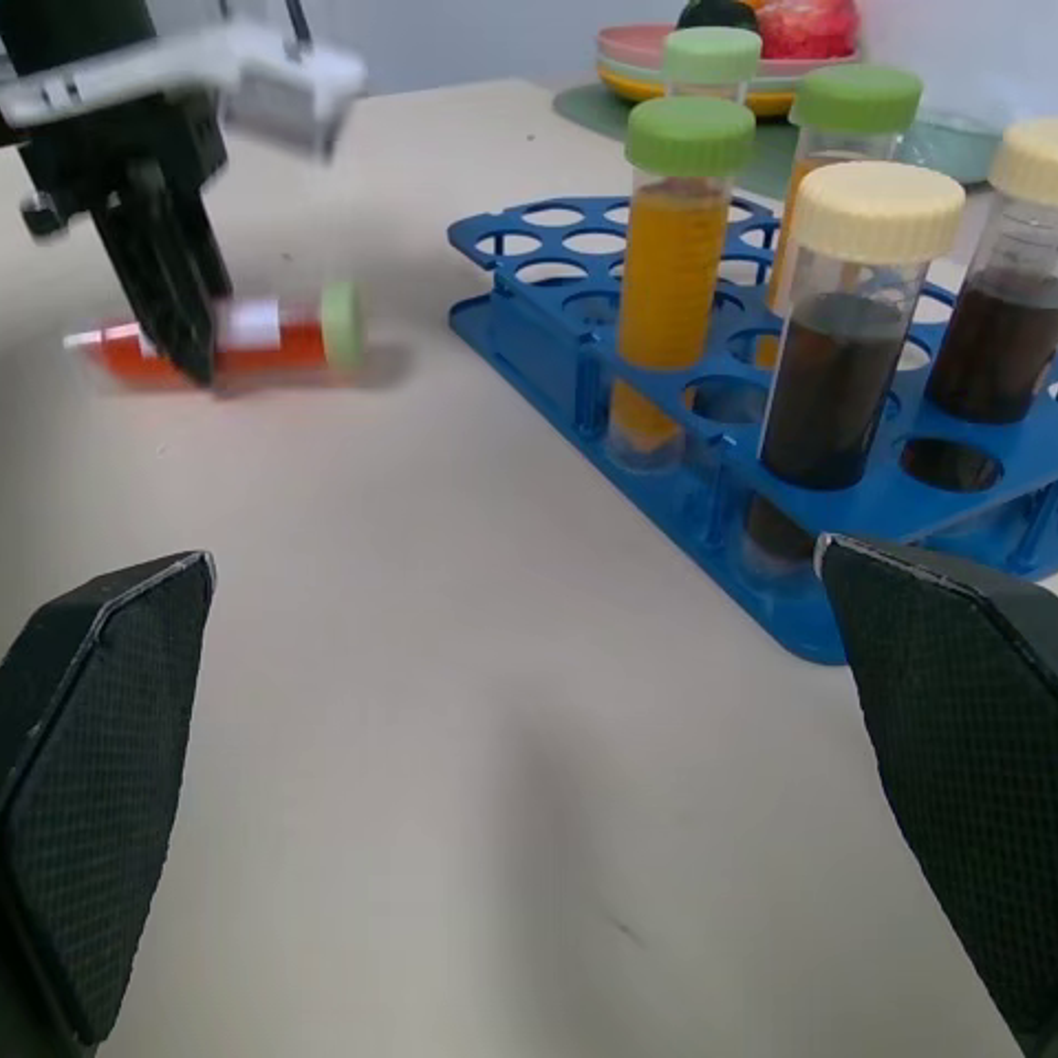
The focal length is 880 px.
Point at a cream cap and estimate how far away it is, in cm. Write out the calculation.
Pixel: (862, 210)
Endpoints: (796, 201), (957, 224)
Apparent size = sqrt((957 - 796)**2 + (224 - 201)**2) = 163 px
Real size ~ 3.4 cm
Distance from the camera = focal length * real size / apparent size = 880 * 3.4 / 163 = 18.4 cm
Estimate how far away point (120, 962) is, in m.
0.071
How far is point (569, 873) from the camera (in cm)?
18.4
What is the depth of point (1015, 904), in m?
0.067
